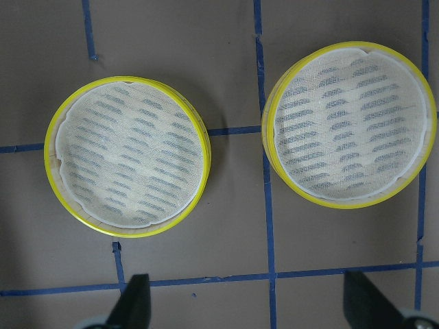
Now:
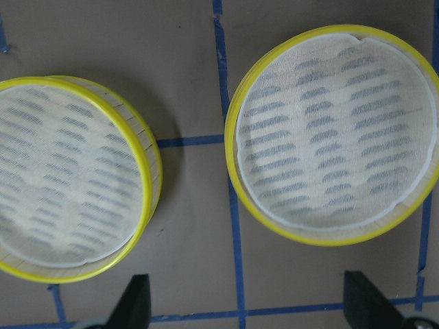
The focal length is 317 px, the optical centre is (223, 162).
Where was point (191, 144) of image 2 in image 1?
[235, 133]
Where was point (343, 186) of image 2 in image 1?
[356, 165]
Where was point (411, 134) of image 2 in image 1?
[407, 125]
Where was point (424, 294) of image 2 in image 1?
[423, 260]
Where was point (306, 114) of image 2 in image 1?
[327, 108]
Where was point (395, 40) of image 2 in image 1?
[393, 52]
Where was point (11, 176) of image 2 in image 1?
[95, 155]
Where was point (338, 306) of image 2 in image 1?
[351, 270]
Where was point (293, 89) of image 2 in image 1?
[317, 89]
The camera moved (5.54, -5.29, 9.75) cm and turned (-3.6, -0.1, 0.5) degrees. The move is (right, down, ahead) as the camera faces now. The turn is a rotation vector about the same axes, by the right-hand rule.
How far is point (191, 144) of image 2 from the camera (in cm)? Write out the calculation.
Same point in image 1: (235, 133)
Lens distortion: small
Without the rotation = (235, 133) rotated by (3.6, 0.1, -0.5) degrees = (235, 113)
Parallax in x = 235 − 191 = 44 px
Pixels from centre = 235 − 223 = 12 px
Depth = (focal length × move right − pixels from centre × move ahead) / parallax = (317 × 5.54 − 12 × 9.75) / 44 = (1756.18 − 117) / 44 = 1639.18 / 44 = 37.3 cm
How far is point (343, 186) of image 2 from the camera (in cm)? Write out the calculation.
Same point in image 1: (356, 165)
Lens distortion: small
Without the rotation = (356, 165) rotated by (3.6, 0.1, -0.5) degrees = (357, 144)
Parallax in y = 144 − 186 = -42 px
Pixels from centre = 144 − 162 = -18 px
Depth = (focal length × move down − pixels from centre × move ahead) / parallax = (317 × (-5.29) − (-18) × 9.75) / (-42) = (-1676.93 − (-175.5)) / (-42) = -1501.43 / (-42) = 35.7 cm
